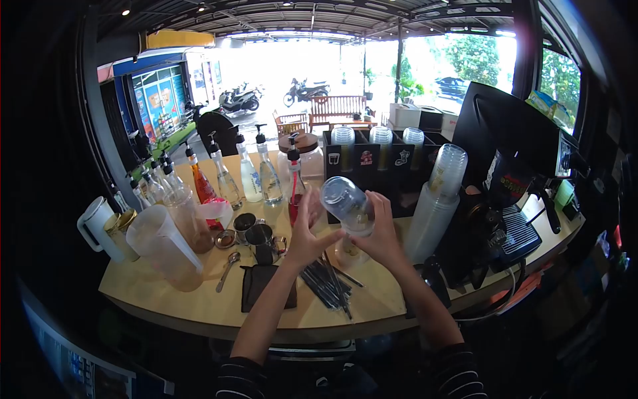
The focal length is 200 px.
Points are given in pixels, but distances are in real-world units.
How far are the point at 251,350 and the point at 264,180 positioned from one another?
0.494 m

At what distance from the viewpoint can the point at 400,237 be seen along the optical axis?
0.619 metres

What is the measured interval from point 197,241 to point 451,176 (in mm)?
704

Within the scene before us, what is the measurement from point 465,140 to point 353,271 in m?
0.523

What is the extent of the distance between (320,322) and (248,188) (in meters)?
0.485

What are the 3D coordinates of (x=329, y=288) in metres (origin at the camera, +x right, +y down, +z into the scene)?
(0.014, 0.193, 0.451)

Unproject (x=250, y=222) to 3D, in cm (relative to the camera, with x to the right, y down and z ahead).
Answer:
(-21.3, 4.8, 56.9)

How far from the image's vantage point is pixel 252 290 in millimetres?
447

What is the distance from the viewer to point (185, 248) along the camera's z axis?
0.355 m

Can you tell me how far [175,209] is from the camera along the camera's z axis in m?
0.449

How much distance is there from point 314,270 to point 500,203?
46.1 cm

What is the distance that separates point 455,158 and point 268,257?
502 mm

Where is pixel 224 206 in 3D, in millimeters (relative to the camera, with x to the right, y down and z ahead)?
(-315, 3, 601)

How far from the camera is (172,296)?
1.335 feet

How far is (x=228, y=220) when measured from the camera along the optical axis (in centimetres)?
62.2

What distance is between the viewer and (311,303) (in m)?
0.437

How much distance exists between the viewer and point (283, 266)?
33.8cm

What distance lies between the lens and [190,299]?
1.363ft
